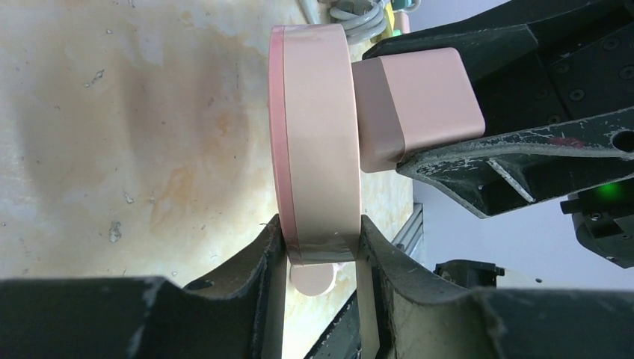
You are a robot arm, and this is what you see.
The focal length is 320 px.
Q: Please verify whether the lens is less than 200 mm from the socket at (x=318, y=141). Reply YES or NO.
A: YES
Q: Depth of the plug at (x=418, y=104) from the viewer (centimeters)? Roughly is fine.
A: About 12 cm.
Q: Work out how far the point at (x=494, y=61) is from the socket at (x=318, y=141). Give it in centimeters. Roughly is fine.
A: approx 11 cm
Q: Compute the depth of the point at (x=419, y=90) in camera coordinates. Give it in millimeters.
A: I'd say 118 mm.
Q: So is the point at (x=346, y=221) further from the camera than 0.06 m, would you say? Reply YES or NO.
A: YES
